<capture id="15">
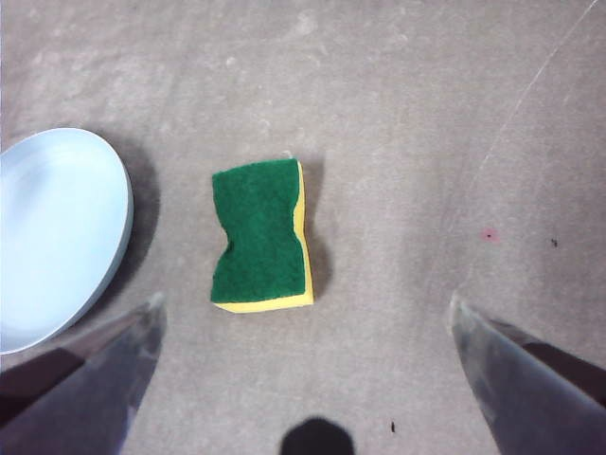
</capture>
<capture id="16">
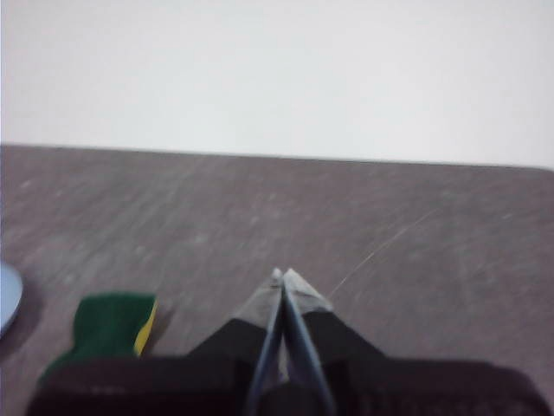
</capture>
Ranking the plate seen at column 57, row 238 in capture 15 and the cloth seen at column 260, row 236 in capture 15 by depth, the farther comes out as the plate.
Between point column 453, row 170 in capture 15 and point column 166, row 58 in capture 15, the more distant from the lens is point column 166, row 58 in capture 15.
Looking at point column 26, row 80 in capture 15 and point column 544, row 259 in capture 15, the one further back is point column 26, row 80 in capture 15.
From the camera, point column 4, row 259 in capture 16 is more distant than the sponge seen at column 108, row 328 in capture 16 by 14.1 cm.
